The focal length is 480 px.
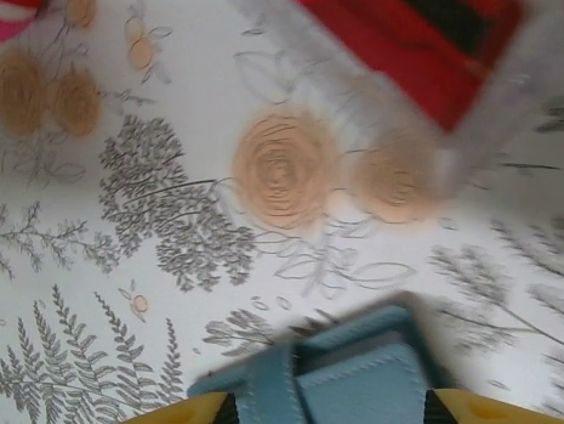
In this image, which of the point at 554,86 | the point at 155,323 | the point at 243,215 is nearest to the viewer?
the point at 554,86

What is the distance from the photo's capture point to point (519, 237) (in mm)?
128

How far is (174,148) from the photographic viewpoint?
0.189 m

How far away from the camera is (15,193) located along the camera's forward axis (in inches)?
9.61

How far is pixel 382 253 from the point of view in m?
0.150

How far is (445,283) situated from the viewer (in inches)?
5.53

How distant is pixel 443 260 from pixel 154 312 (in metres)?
0.124

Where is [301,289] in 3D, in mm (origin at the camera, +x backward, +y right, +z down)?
(-167, 7, 27)

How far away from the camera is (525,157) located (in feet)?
0.412

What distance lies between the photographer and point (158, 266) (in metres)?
0.200

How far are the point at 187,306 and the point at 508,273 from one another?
124mm

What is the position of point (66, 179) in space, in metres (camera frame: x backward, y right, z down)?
(-0.224, -0.097, -0.015)

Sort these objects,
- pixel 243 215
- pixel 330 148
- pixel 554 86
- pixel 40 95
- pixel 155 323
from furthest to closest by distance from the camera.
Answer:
1. pixel 40 95
2. pixel 155 323
3. pixel 243 215
4. pixel 330 148
5. pixel 554 86

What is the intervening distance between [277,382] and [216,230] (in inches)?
2.41

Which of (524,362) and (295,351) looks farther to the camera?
(295,351)

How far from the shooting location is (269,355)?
162 millimetres

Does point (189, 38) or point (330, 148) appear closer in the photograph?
point (330, 148)

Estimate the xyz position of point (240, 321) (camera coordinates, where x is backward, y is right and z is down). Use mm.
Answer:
(-182, -16, 42)

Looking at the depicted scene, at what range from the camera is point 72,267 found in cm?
22.8

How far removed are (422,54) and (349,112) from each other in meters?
0.048

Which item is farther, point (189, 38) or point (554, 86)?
point (189, 38)

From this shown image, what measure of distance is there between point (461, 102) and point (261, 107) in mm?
80

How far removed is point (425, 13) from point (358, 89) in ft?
0.160
